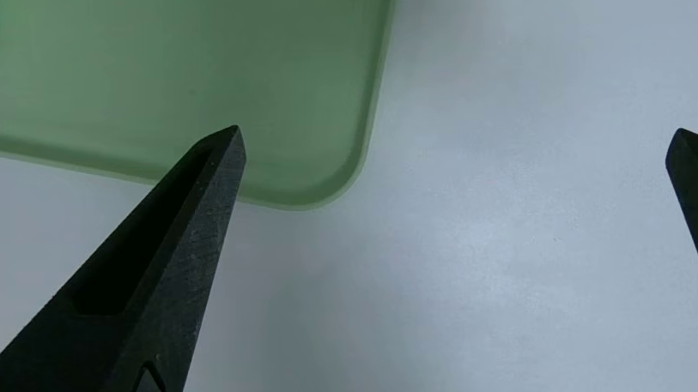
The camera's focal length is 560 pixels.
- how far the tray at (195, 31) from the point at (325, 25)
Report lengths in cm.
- approximately 6.1 cm
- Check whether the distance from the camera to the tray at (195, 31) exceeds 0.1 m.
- yes
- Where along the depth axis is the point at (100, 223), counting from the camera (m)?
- approximately 0.289 m
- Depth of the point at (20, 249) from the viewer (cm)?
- approximately 29.4 cm
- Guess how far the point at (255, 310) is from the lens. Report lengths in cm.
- approximately 29.4 cm
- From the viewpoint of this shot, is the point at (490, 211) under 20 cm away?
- no
